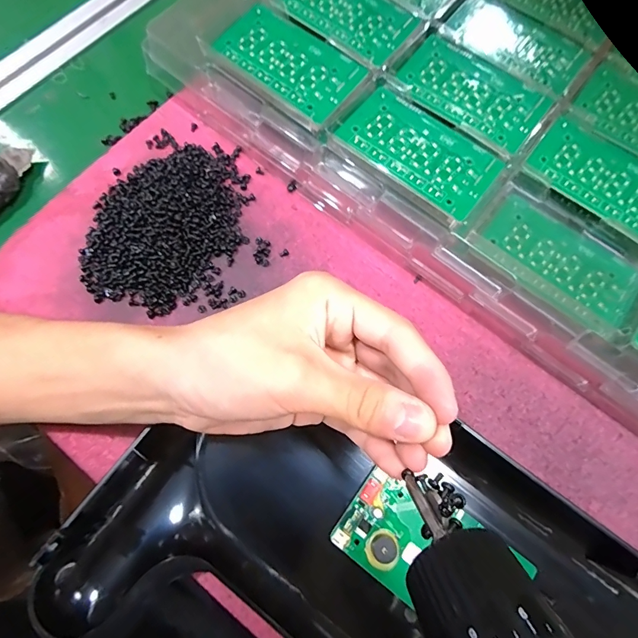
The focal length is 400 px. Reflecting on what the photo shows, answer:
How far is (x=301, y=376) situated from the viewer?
15.3 centimetres

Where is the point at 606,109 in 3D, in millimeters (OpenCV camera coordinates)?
(216, -158, 302)

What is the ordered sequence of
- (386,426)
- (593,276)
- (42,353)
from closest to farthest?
(386,426)
(42,353)
(593,276)

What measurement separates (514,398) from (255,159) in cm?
25.8

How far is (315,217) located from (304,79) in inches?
3.79

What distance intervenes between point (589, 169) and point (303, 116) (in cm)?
20.4

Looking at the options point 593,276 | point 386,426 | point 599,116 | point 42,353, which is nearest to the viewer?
point 386,426

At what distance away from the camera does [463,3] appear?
0.33 metres

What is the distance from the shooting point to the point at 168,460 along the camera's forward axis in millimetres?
233

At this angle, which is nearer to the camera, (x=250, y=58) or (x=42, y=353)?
(x=42, y=353)

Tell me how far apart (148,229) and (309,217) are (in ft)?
0.38

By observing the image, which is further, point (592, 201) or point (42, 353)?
point (592, 201)

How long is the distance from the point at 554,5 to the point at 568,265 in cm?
23.3

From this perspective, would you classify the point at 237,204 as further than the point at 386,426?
Yes

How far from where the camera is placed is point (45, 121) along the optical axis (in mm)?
327

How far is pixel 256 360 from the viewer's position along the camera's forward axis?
0.505ft

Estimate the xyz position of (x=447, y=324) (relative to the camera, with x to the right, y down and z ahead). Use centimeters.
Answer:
(9.1, 0.4, 28.4)

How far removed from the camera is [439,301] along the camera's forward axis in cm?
28.8

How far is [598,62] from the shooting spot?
313 mm

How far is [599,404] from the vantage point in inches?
10.70

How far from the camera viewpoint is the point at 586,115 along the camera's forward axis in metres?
0.30

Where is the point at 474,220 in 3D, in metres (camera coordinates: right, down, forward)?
(0.106, -0.067, 0.273)

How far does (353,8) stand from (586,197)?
0.23 m
